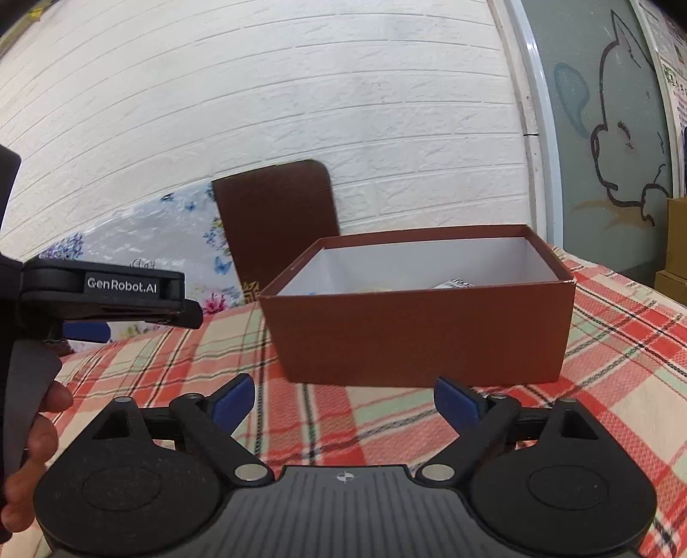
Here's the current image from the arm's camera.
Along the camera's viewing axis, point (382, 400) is 28 centimetres out.
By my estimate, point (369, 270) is 42 centimetres from the camera.
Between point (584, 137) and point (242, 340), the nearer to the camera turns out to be point (242, 340).
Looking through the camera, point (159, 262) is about 52 centimetres away.
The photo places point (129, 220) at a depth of 48 centimetres.
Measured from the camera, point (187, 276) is 54 centimetres away.
